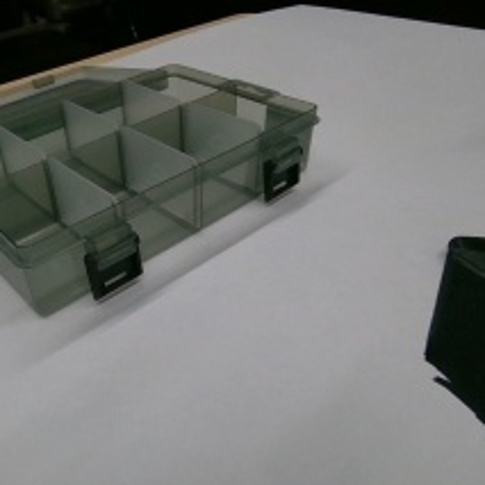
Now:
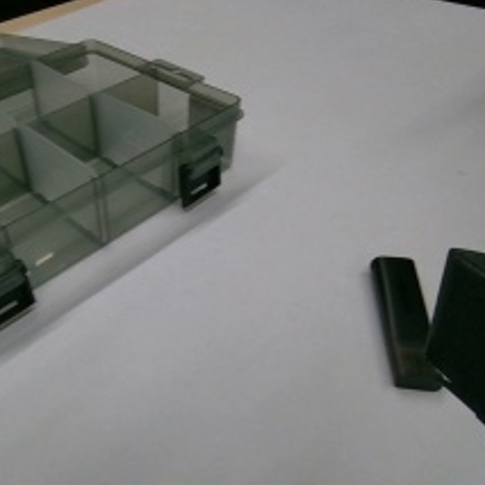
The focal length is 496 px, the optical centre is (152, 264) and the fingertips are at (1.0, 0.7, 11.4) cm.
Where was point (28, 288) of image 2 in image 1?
[138, 259]
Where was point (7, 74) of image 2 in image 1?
[100, 93]
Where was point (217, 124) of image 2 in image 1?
[296, 127]
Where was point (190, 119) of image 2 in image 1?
[267, 127]
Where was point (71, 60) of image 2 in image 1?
[155, 82]
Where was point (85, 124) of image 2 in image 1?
[174, 131]
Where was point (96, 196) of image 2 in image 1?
[195, 182]
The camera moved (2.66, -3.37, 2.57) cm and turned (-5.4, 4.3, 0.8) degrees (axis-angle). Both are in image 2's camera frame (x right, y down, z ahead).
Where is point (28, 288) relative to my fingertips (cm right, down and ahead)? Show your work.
In image 1: (138, 259)
Lens distortion: small
With the camera's turn undone = (138, 259) rotated by (5.4, -4.3, -0.8) degrees = (100, 212)
Shift in y = 212 − 288 = -76 px
Pixels from centre = 212 − 264 = -52 px
Depth = (focal length × move down − pixels from centre × move ahead) ÷ shift = (496 × (-3.37) − (-52) × 2.57) ÷ (-76) = (-1671.52 − (-133.64)) ÷ (-76) = -1537.88 ÷ (-76) = 20.2 cm
Right of the camera = (x − centre x) × depth ÷ focal length = (28 − 152) × 20.2 ÷ 496 = -5.0 cm
Down from the camera = (y − centre y) × depth ÷ focal length = (288 − 264) × 20.2 ÷ 496 = 1.0 cm
From the fingertips = (right, down, depth) − fingertips = (-5.0, 1.0, 20.2) − (1.0, 0.7, 11.4) = (-6.0, 0.3, 8.8) cm
Would closing now pinch that exact spot? no
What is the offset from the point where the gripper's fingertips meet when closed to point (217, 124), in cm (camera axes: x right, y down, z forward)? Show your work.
In image 1: (296, 127)
Lens distortion: small
With the camera's turn undone = (296, 127) rotated by (5.4, -4.3, -0.8) degrees = (258, 77)
Shift in y = 77 − 124 = -47 px
Pixels from centre = 77 − 264 = -187 px
Depth = (focal length × move down − pixels from centre × move ahead) ÷ shift = (496 × (-3.37) − (-187) × 2.57) ÷ (-47) = (-1671.52 − (-480.59)) ÷ (-47) = -1190.93 ÷ (-47) = 25.3 cm
Right of the camera = (x − centre x) × depth ÷ focal length = (217 − 152) × 25.3 ÷ 496 = 3.3 cm
Down from the camera = (y − centre y) × depth ÷ focal length = (124 − 264) × 25.3 ÷ 496 = -7.1 cm
From the fingertips = (right, down, depth) − fingertips = (3.3, -7.1, 25.3) − (1.0, 0.7, 11.4) = (2.3, -7.8, 13.9) cm
Would closing now pinch that exact spot? no
